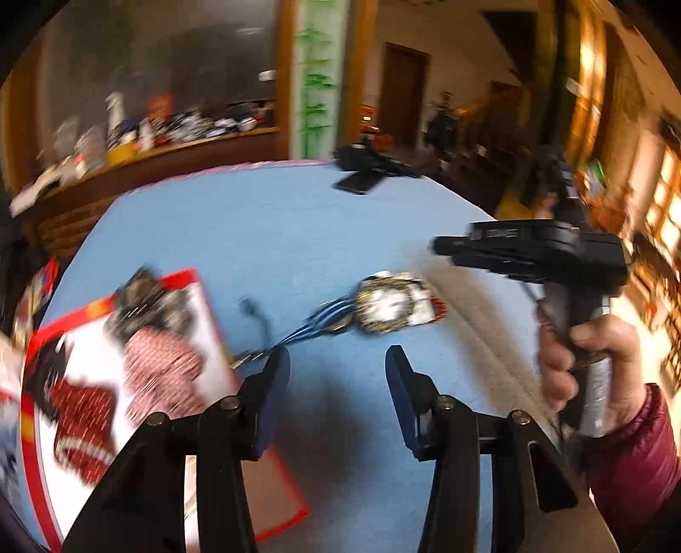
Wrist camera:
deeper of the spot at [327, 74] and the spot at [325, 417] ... the spot at [327, 74]
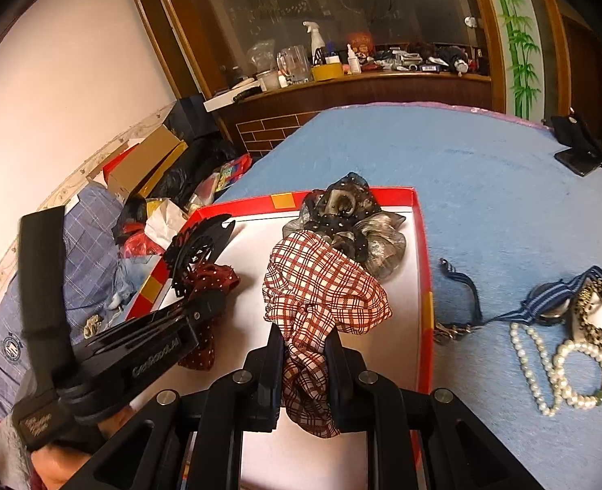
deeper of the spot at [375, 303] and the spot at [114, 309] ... the spot at [114, 309]
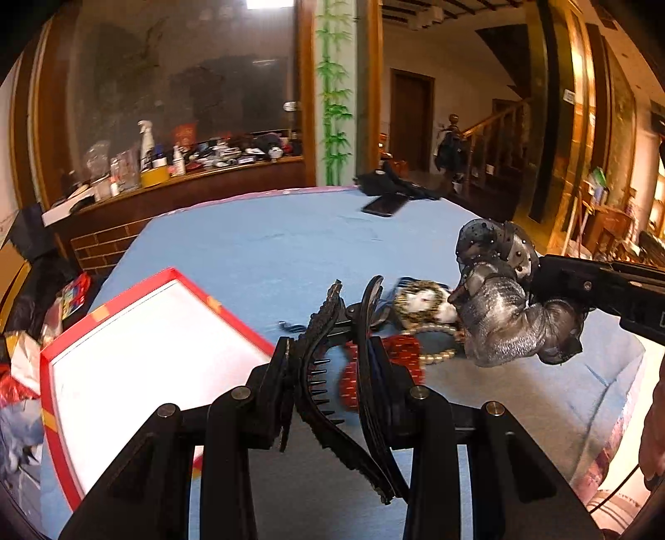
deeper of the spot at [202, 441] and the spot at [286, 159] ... the spot at [286, 159]
